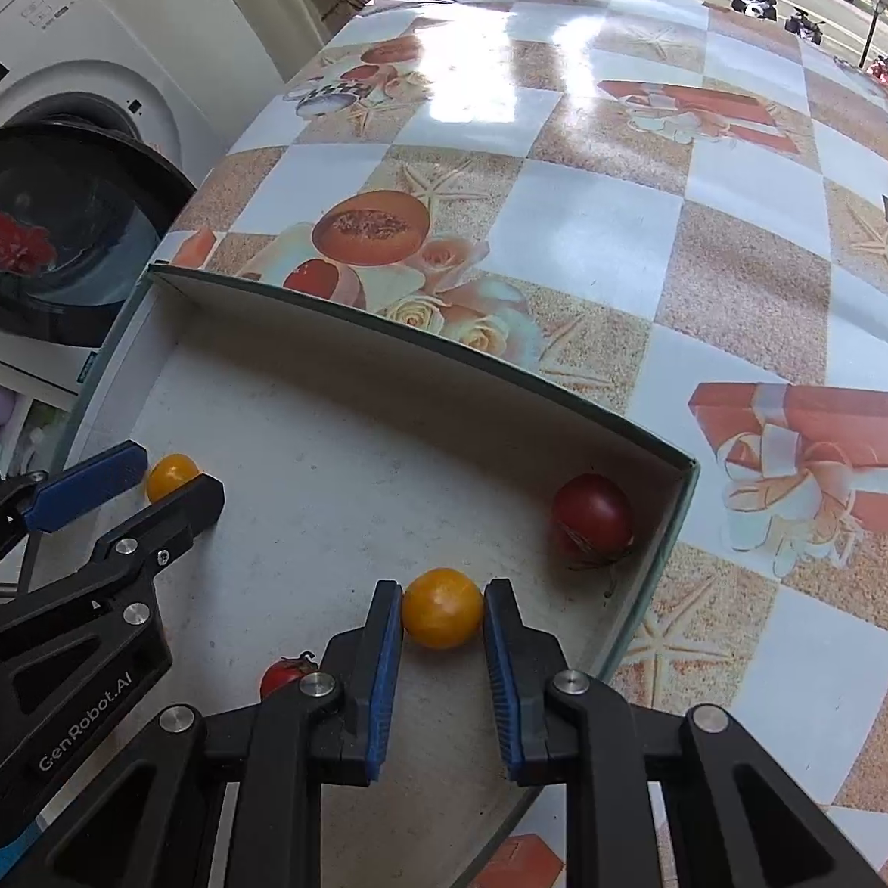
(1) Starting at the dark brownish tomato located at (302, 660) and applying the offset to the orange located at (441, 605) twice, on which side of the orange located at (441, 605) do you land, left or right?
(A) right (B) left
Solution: A
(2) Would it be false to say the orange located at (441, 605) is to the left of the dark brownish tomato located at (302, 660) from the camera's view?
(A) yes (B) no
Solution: A
